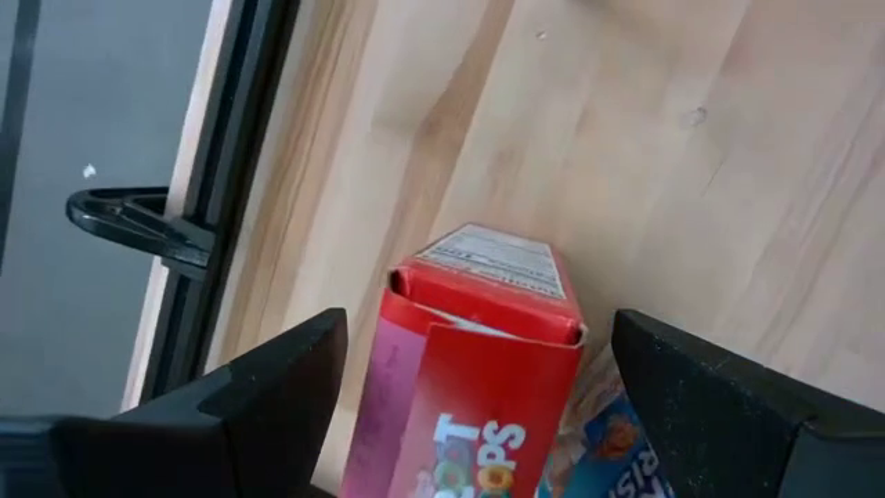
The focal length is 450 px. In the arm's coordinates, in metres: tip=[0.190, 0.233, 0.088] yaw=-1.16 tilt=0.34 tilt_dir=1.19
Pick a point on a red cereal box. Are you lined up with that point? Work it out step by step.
Red cereal box: pixel (477, 374)
Spot straight below the gripper: (486, 330)
Error right in the image ≈ 0.002 m
Error up in the image ≈ -0.002 m
Image right, in the arm's axes = (cos(yaw), sin(yaw)) = (cos(-1.16), sin(-1.16)) = (0.399, -0.917)
Image up, in the arm's axes = (-sin(yaw), cos(yaw)) = (0.917, 0.399)
Move = error right × image right + error up × image up = 0.002 × (0.399, -0.917) + (-0.002) × (0.917, 0.399) = (-0.001, -0.003) m
Target = tip + move = (0.190, 0.233) + (-0.001, -0.003) = (0.189, 0.230) m
Length of the move = √((-0.001)² + (-0.003)²) = 0.003 m
Lined up (within 0.02 m)? 0.003 < 0.02, so yes
